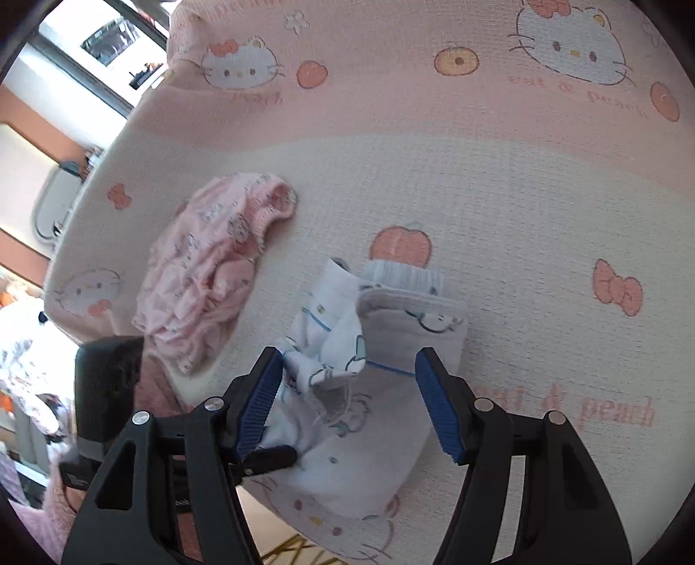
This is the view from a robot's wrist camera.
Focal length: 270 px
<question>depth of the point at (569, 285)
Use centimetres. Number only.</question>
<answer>13.6</answer>
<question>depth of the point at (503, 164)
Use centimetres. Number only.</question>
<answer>19.0</answer>
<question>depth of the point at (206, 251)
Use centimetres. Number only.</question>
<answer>26.2</answer>
